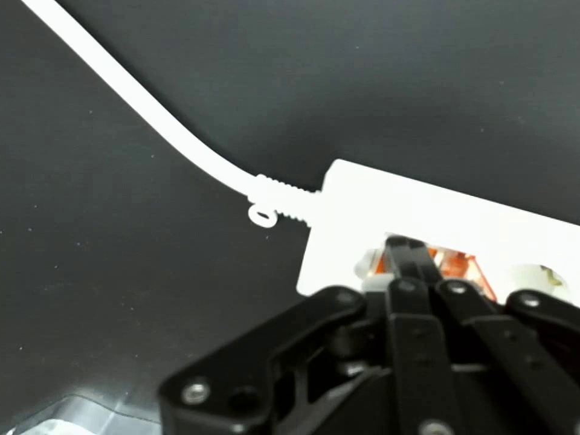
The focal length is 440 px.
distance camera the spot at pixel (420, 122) Its depth is about 18.3 cm.
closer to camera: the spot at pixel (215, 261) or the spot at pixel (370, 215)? The spot at pixel (370, 215) is in front.
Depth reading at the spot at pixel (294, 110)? Close to 19.2 cm.
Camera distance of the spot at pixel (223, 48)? It's roughly 18.7 cm from the lens.
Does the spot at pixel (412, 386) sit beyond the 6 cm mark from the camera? yes
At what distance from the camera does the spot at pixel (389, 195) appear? It's 18.3 cm away.
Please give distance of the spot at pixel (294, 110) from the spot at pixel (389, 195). 5.5 cm or so.
